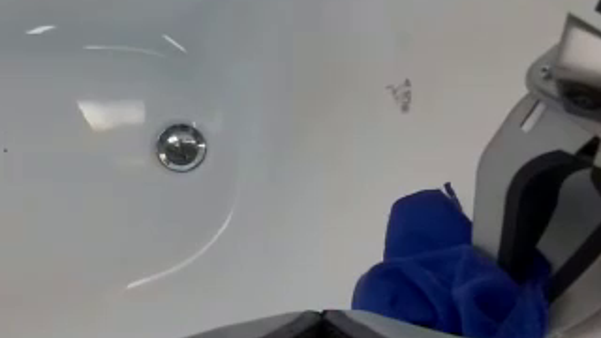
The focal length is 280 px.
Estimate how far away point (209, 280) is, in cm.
34.1
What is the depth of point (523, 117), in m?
0.12
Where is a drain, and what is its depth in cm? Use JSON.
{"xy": [181, 147], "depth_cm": 35.8}
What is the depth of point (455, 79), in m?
0.25
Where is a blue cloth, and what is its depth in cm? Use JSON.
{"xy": [457, 280], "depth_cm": 12.2}
